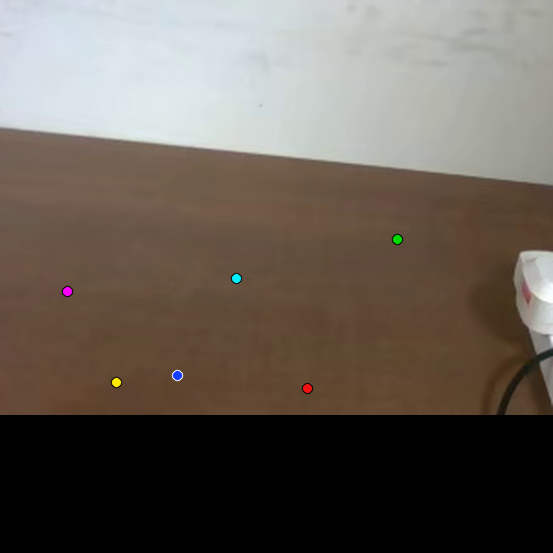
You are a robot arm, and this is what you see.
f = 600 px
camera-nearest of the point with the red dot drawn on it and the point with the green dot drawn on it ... the point with the red dot drawn on it
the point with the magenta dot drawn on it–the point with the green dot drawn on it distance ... 24.6 centimetres
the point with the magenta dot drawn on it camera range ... 41.4 centimetres
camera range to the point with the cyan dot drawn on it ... 43.0 centimetres
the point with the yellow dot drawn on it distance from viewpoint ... 33.8 centimetres
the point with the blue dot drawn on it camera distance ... 34.3 centimetres
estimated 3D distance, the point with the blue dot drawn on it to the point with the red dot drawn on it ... 7.3 centimetres
